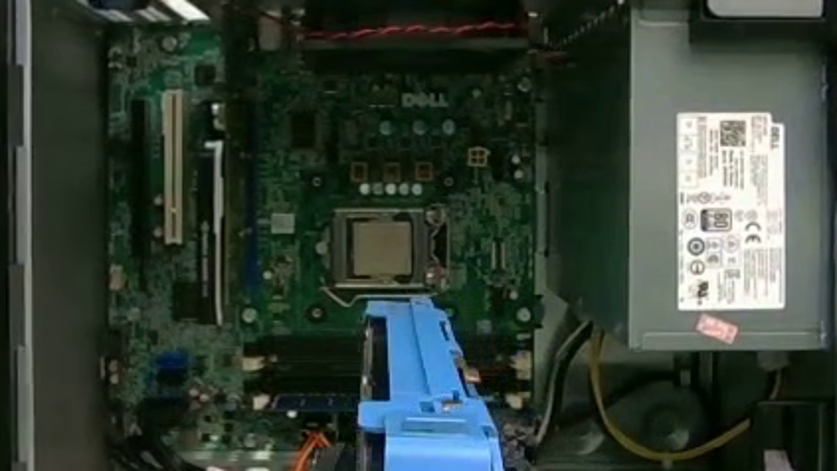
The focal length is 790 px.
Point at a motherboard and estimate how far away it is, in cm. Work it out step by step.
Pixel: (289, 190)
Edges: (110, 236), (537, 239)
Span in the image = √((537 − 110)² + (239 − 236)²) = 427 px
True span ≈ 24.3 cm
Depth = focal length × true span ÷ span in the image = 790 × 24.3 ÷ 427 = 45.0 cm
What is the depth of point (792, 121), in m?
0.31
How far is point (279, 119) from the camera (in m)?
0.45
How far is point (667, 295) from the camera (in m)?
0.31
